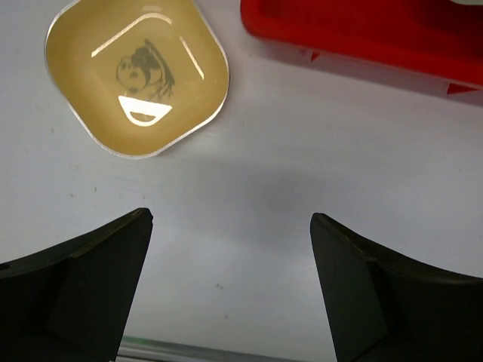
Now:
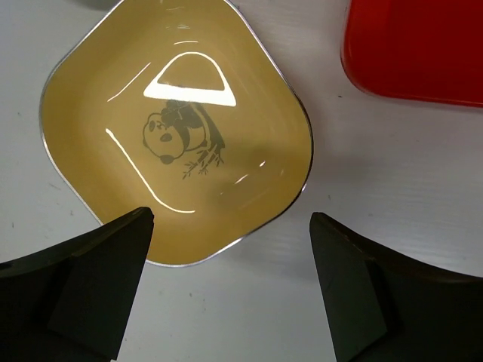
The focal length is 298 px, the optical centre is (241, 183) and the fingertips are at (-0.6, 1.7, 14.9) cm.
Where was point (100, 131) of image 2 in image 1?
[85, 66]
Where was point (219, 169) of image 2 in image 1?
[170, 99]
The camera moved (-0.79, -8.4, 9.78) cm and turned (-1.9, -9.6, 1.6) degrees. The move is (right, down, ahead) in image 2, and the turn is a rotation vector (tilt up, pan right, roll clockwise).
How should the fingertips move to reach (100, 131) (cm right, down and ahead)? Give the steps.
In image 1: (85, 66)
Lens distortion: small
Corrected for the turn = (85, 66) rotated by (1.9, 9.6, -1.6) degrees = (139, 67)
Shift in y = 67 - 131 = -64 px
Pixels from centre = 67 - 183 = -116 px
Depth = (focal length * move down - pixels from centre * move ahead) / shift = (298 * (-8.4) - (-116) * 9.78) / (-64) = (-2503.2 - (-1134.48)) / (-64) = -1368.72 / (-64) = 21.4 cm
Right of the camera = (x - centre x) * depth / focal length = (100 - 241) * 21.4 / 298 = -10.1 cm
Down from the camera = (y - centre y) * depth / focal length = (131 - 183) * 21.4 / 298 = -3.7 cm
Offset = (right, down, depth) - fingertips = (-10.1, -3.7, 21.4) - (-0.6, 1.7, 14.9) = (-9.5, -5.4, 6.5) cm
Would the fingertips close on that exact spot? no
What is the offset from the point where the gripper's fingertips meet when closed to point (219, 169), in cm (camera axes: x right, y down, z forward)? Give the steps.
In image 1: (170, 99)
Lens distortion: small
Corrected for the turn = (170, 99) rotated by (1.9, 9.6, -1.6) degrees = (218, 92)
Shift in y = 92 - 169 = -77 px
Pixels from centre = 92 - 183 = -91 px
Depth = (focal length * move down - pixels from centre * move ahead) / shift = (298 * (-8.4) - (-91) * 9.78) / (-77) = (-2503.2 - (-889.98)) / (-77) = -1613.22 / (-77) = 21.0 cm
Right of the camera = (x - centre x) * depth / focal length = (219 - 241) * 21.0 / 298 = -1.6 cm
Down from the camera = (y - centre y) * depth / focal length = (169 - 183) * 21.0 / 298 = -1.0 cm
Offset = (right, down, depth) - fingertips = (-1.6, -1.0, 21.0) - (-0.6, 1.7, 14.9) = (-1.0, -2.7, 6.1) cm
Would the fingertips close on that exact spot? no
